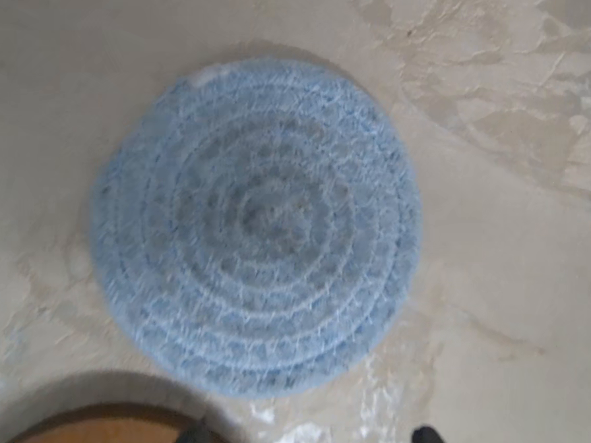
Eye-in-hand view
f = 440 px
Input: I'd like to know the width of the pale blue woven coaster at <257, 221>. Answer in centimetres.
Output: 10.6 cm wide.
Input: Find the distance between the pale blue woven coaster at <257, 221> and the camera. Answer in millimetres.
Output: Roughly 151 mm.
